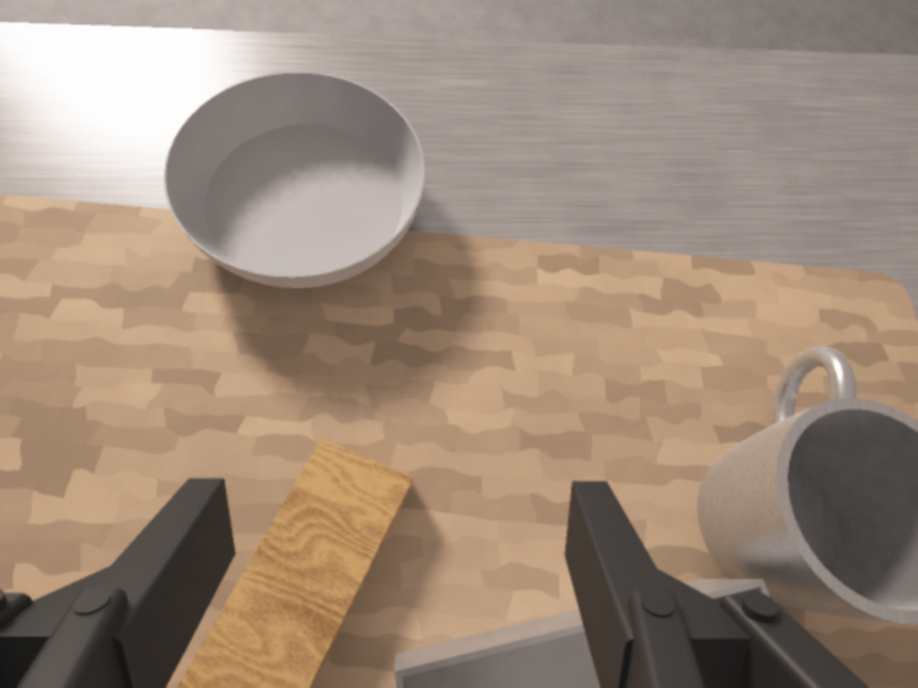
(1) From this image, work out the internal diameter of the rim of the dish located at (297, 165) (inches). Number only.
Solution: 5.2
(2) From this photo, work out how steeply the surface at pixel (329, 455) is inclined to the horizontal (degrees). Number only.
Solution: 19
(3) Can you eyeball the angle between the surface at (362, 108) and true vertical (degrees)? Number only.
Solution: 18
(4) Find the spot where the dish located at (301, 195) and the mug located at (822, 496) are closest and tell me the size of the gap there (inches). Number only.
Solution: 7.7
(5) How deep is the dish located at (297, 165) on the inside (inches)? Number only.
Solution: 1.2
